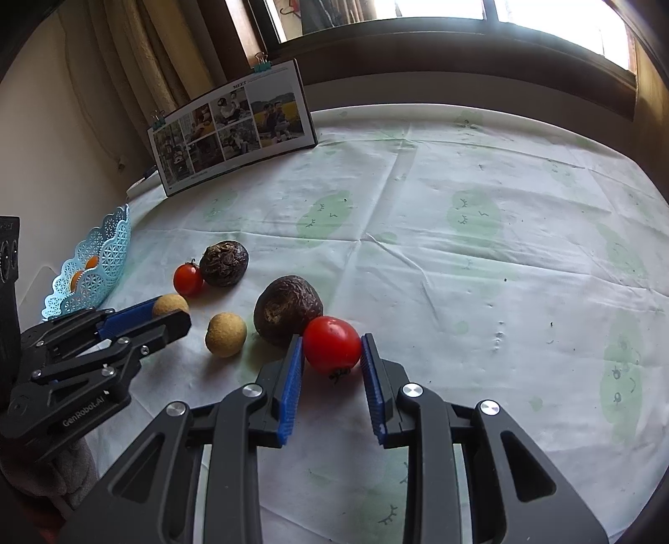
How much is the distance from the small tan fruit at (226,331) to the red tomato at (330,344)? Reply in plain English. Straight-line distance, the small tan fruit at (226,331) to the red tomato at (330,344): 65 millimetres.
Which has the larger distance to the camera, the small tan fruit at (226,331) or the red tomato at (330,344)? Answer in a sentence. Measured from the camera, the farther of the small tan fruit at (226,331) and the red tomato at (330,344) is the small tan fruit.
Does the red tomato at (330,344) measure wider than 40 millimetres across? Write 1 for yes and 0 for no. 0
Quick one: depth of the dark wrinkled fruit at (289,303)? Answer in a sentence. The distance from the camera to the dark wrinkled fruit at (289,303) is 131 millimetres.
